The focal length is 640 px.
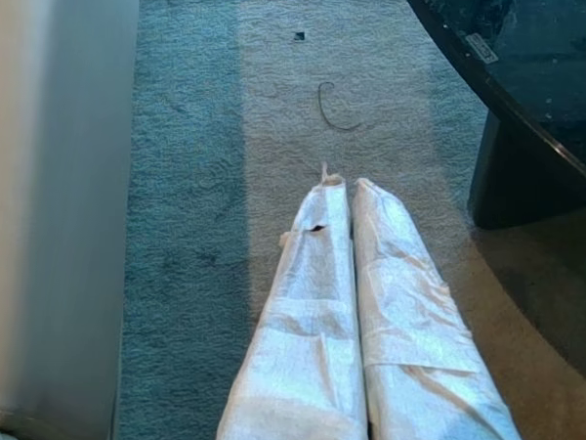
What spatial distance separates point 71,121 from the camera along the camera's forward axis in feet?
1.529

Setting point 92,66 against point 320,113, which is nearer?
point 92,66

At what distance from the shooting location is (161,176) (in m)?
0.904

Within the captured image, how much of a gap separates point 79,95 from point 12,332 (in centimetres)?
20.9

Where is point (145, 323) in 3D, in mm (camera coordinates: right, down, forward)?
(-186, 129, 789)

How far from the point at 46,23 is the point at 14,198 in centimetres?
14.0

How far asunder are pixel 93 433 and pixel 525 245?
0.618 m

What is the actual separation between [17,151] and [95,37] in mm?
195

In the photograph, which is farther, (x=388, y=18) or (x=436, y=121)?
(x=388, y=18)

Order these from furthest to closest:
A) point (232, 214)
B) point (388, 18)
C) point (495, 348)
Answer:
point (388, 18)
point (232, 214)
point (495, 348)

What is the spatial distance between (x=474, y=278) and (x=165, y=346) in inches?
16.03

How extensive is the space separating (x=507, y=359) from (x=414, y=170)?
0.962 ft

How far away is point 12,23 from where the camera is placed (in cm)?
42.9

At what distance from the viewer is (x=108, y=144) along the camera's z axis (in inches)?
22.16

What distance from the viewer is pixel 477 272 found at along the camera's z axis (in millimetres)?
838

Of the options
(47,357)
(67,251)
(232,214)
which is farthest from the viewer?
(232,214)

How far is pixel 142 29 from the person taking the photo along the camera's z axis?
1.050 meters

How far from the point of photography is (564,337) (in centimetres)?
79.6

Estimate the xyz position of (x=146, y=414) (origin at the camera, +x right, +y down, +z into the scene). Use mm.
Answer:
(-172, 227, 732)

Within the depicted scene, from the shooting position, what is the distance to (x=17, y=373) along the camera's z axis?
0.350 meters

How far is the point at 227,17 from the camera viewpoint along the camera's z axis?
1.069 meters

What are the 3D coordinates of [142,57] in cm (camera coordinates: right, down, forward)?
(-24.2, -26.0, 101.7)

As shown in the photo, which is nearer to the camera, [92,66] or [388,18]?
[92,66]
